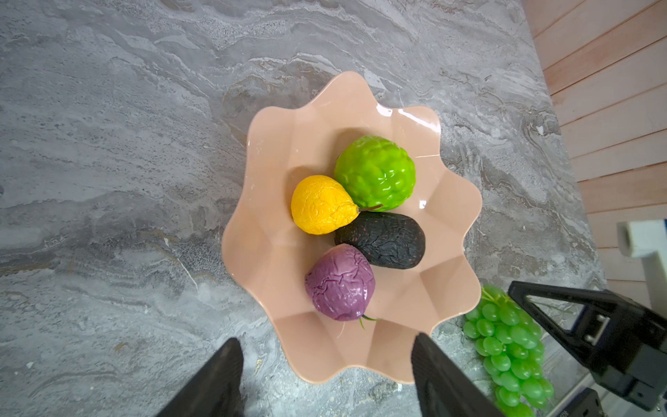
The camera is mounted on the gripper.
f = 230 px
- the small yellow plastic fruit at pixel (325, 209) observed depth: 19.6 centimeters
- depth reading for the small purple plastic fruit at pixel (339, 278): 17.9 centimeters
- gripper opening for the small purple plastic fruit at pixel (339, 278): 5.1 centimeters
- the small yellow plastic fruit at pixel (325, 209) est. width: 5.1 centimeters
